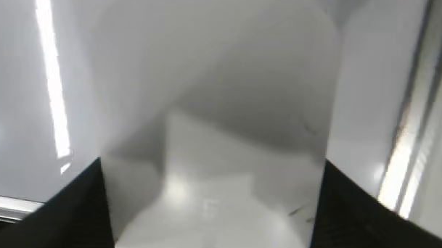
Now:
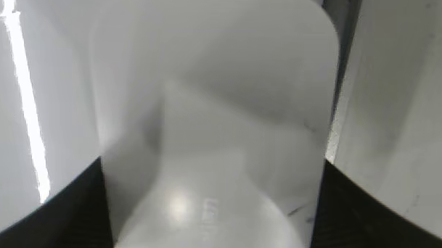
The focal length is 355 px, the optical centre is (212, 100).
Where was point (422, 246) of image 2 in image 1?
on the gripper
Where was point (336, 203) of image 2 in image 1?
on the gripper
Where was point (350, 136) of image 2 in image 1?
out of view
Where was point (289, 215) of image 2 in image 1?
moved
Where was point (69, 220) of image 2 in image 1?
on the gripper
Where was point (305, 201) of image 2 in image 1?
moved
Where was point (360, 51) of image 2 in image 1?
out of view
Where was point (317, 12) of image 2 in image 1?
moved
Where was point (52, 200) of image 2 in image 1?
on the gripper
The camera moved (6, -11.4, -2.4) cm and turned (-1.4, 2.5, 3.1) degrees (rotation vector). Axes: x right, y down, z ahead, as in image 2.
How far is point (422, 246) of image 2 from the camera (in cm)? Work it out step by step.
In image 1: it moves with the camera, so can't triangulate
Estimated depth ≈ 6.7 cm
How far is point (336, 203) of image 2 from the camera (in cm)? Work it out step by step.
In image 1: it moves with the camera, so can't triangulate
Estimated depth ≈ 8.8 cm
